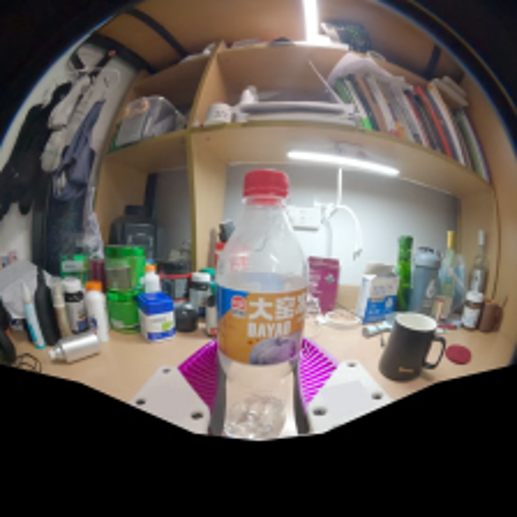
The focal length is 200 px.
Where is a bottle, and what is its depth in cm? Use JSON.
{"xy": [261, 275], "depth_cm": 9.2}
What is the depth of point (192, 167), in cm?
45.4
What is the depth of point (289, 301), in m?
0.094
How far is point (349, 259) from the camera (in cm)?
72.9
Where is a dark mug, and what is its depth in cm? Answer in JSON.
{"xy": [411, 335], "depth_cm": 21.6}
